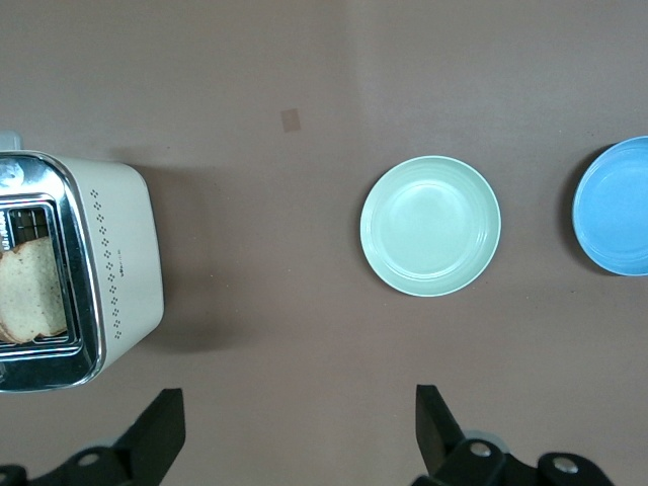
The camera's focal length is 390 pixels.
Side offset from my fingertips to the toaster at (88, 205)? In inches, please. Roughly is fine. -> left by 9 inches
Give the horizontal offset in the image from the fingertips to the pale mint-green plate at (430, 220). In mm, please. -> right by 160 millimeters
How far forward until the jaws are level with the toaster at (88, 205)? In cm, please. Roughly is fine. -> roughly 25 centimeters
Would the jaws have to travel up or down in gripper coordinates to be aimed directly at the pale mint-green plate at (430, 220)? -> up
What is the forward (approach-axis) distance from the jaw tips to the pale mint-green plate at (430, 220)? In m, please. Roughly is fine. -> roughly 0.41 meters
